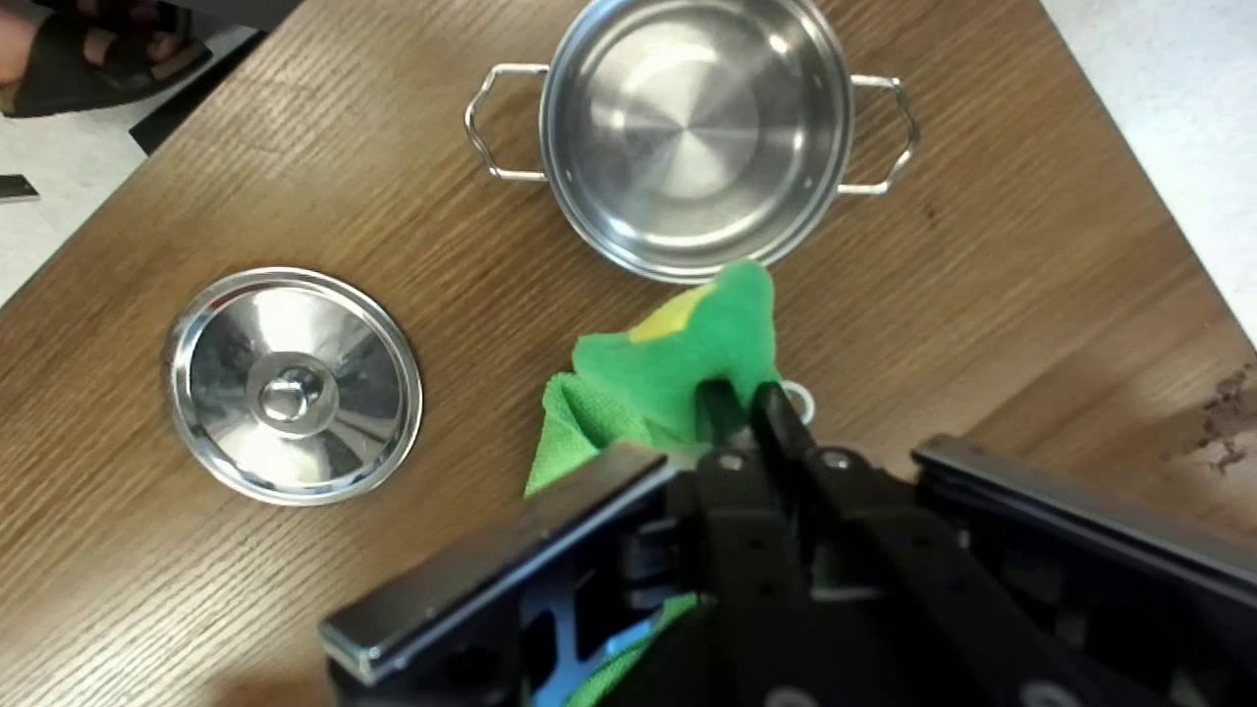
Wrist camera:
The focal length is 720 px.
Q: Is the strip of image to the left of the round shiny metal lid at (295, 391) narrower than the strip to its right?
A: Yes
Q: A puck slides from the round shiny metal lid horizontally toward the left border of the image. Will it go over the image's central vertical line?
A: No
